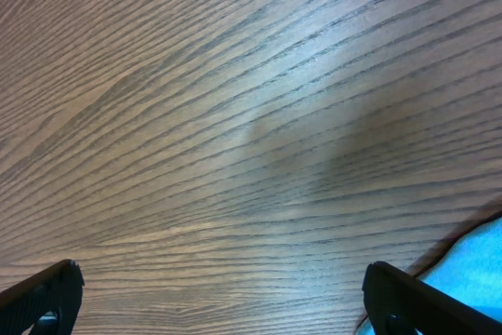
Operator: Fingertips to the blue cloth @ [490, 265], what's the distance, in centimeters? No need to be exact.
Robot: 17
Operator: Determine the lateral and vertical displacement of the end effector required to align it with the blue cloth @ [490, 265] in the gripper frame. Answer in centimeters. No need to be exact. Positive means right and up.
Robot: (15, -5)
